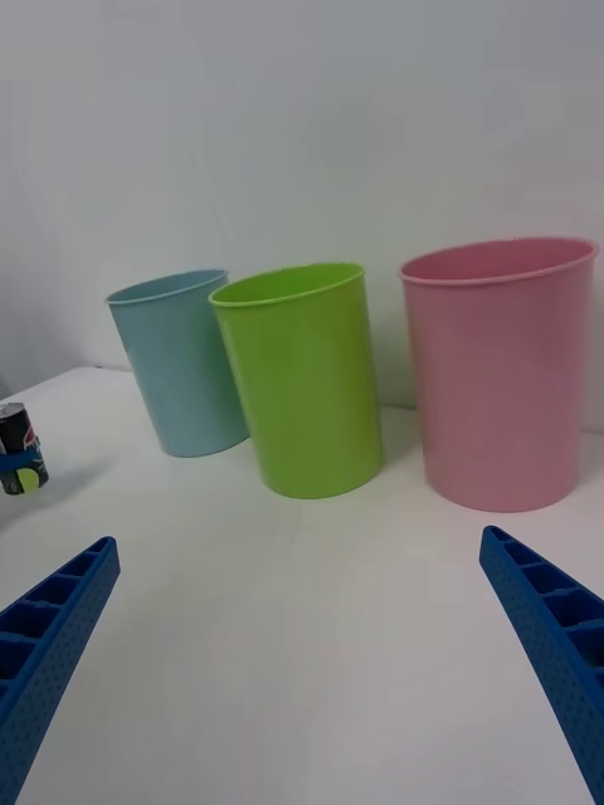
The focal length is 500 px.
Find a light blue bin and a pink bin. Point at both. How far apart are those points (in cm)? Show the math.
Light blue bin: pixel (183, 365), depth: about 60.1 cm
Pink bin: pixel (503, 377), depth: about 37.9 cm
Offset across the image: about 29.8 cm
Depth offset = 60.1 - 37.9 = 22.2 cm
Distance = sqrt(offset across the image^2 + depth offset^2) = sqrt(29.8^2 + 22.2^2) = 37.2 cm
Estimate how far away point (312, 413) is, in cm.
47.8
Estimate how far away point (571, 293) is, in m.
0.35
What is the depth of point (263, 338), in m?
0.45
